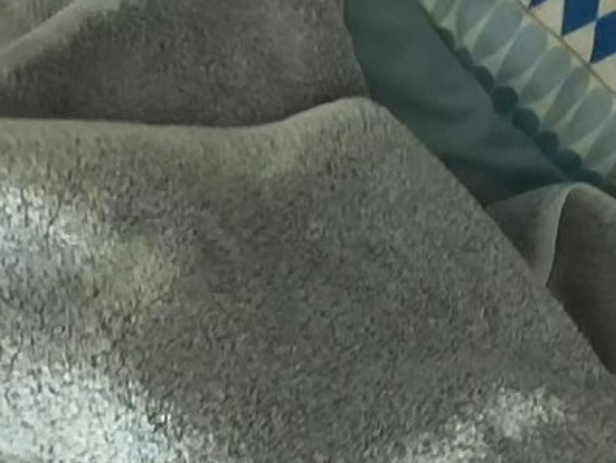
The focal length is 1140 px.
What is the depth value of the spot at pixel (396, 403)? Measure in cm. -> The camera is 48.0 cm from the spot at pixel (396, 403).
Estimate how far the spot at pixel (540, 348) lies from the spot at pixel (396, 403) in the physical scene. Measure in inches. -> I get 3.0 in.
